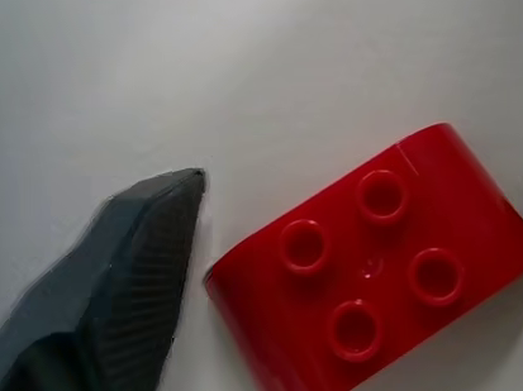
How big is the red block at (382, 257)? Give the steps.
Physical size ≈ 5.7 cm
Endpoints: (242, 351), (494, 184)
Size in the image = √((494 - 242)² + (351 - 184)²) = 302 px
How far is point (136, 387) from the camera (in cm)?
6.8
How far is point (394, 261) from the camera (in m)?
0.086
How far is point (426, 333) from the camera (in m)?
0.083
